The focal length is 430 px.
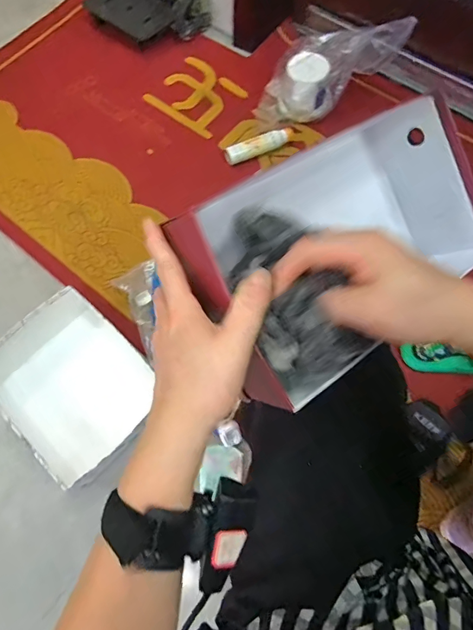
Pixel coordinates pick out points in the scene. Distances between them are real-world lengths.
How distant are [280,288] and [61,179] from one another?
96.9 centimetres

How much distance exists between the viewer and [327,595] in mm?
406

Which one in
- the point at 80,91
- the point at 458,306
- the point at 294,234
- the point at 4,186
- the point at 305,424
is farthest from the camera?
the point at 80,91

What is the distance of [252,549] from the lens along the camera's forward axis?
433mm

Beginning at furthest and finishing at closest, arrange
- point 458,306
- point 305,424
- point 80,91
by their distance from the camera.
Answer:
1. point 80,91
2. point 305,424
3. point 458,306

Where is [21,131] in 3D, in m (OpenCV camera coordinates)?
(-0.593, -0.507, 1.126)

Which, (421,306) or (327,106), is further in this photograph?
(327,106)

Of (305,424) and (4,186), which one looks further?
(4,186)

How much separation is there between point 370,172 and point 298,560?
41.5 centimetres

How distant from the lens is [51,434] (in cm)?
83.3

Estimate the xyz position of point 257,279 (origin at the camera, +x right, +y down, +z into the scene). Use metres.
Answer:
(0.014, -0.024, 0.292)

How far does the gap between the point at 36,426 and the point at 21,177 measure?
64.7 cm

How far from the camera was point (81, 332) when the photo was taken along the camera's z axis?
0.901m

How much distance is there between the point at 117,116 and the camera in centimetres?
111.7

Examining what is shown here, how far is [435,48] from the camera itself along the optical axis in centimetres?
113.3

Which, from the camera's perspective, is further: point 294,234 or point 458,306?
point 294,234

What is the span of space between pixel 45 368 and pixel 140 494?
0.668 metres

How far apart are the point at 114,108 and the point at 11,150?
0.989ft

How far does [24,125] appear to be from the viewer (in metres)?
1.141

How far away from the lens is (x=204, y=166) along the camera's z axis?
1.104 m

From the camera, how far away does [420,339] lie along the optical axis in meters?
0.277

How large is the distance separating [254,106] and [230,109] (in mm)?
70

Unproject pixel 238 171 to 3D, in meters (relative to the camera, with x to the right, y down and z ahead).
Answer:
(0.004, -0.373, 1.095)
